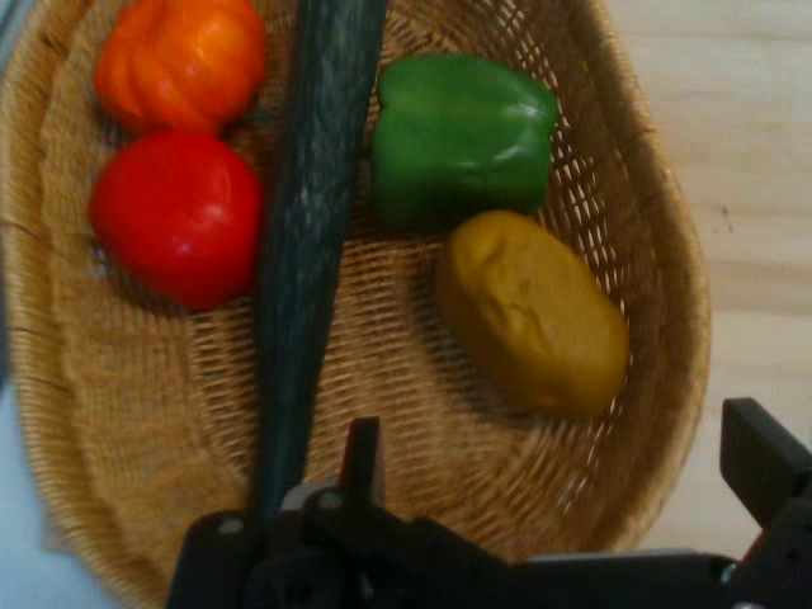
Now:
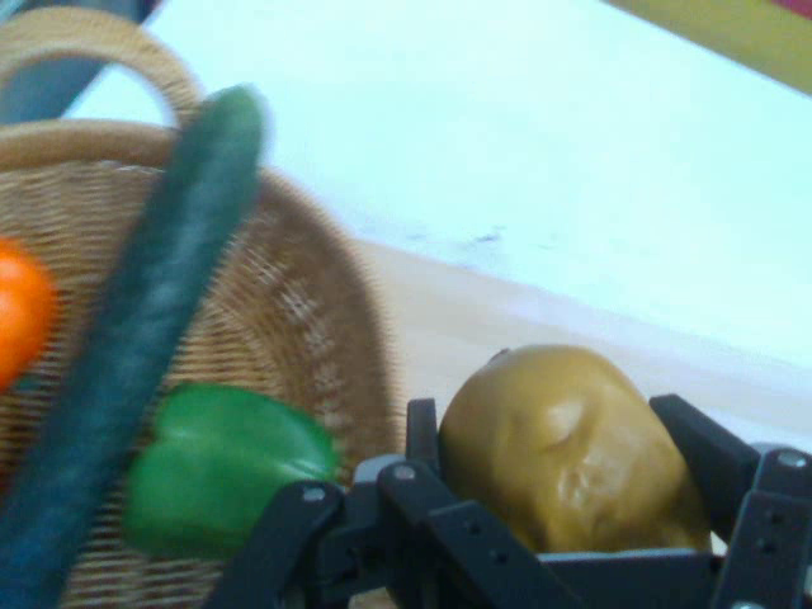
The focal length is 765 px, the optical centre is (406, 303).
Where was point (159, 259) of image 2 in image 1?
out of view
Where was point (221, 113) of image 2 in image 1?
out of view
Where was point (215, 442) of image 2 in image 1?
[436, 99]
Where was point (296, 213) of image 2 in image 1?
out of view
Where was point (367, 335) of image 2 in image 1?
out of view
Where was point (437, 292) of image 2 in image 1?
out of view
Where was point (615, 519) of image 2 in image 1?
out of view
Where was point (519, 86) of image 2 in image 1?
out of view
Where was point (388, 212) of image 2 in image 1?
out of view
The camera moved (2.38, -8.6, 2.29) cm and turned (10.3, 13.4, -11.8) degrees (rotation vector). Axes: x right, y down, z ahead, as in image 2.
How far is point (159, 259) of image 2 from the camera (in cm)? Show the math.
Match in image 1: out of view, so can't triangulate
Estimated depth ≈ 29.0 cm
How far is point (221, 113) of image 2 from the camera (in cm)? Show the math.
Match in image 1: out of view, so can't triangulate
Estimated depth ≈ 30.5 cm
